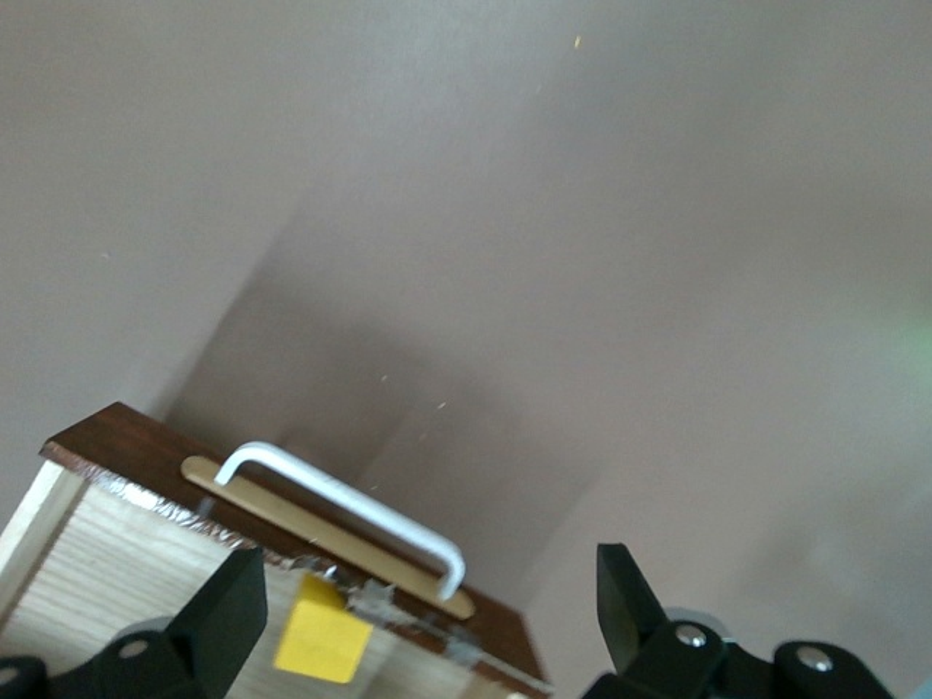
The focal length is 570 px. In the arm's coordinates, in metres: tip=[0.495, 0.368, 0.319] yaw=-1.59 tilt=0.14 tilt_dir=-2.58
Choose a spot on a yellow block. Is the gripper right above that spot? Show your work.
Yellow block: pixel (325, 640)
Spot straight below the gripper: (424, 336)
Offset right in the picture ≈ -0.066 m
Offset up in the picture ≈ -0.151 m
Picture right, in the arm's axes = (cos(yaw), sin(yaw)) = (cos(-1.59), sin(-1.59)) = (-0.019, -1.000)
Picture up, in the arm's axes = (-sin(yaw), cos(yaw)) = (1.000, -0.019)
Move = offset right × picture right + offset up × picture up = -0.066 × (-0.019, -1.000) + (-0.151) × (1.000, -0.019) = (-0.150, 0.069) m
Goal = tip + move = (0.495, 0.368) + (-0.150, 0.069) = (0.345, 0.437) m
Length of the move = √((-0.150)² + 0.069²) = 0.165 m
Lined up (within 0.02 m)? 0.165 ≥ 0.02, so no
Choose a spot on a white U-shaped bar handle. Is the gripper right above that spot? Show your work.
White U-shaped bar handle: pixel (259, 452)
Spot straight below the gripper: (424, 336)
Offset right in the picture ≈ -0.099 m
Offset up in the picture ≈ -0.037 m
Picture right, in the arm's axes = (cos(yaw), sin(yaw)) = (cos(-1.59), sin(-1.59)) = (-0.019, -1.000)
Picture up, in the arm's axes = (-sin(yaw), cos(yaw)) = (1.000, -0.019)
Move = offset right × picture right + offset up × picture up = -0.099 × (-0.019, -1.000) + (-0.037) × (1.000, -0.019) = (-0.035, 0.100) m
Goal = tip + move = (0.495, 0.368) + (-0.035, 0.100) = (0.460, 0.468) m
Length of the move = √((-0.035)² + 0.100²) = 0.106 m
Lined up (within 0.02 m)? 0.106 ≥ 0.02, so no
